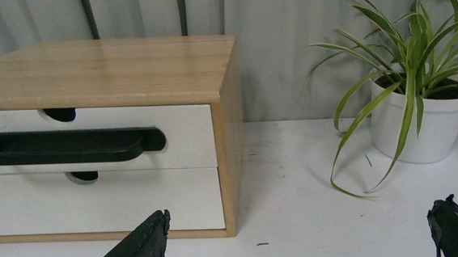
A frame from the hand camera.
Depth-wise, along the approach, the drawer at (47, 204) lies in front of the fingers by 23.5 centimeters.
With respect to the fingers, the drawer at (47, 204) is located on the left.
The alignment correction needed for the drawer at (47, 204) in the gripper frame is 28.0 centimeters to the left and 20.6 centimeters down.
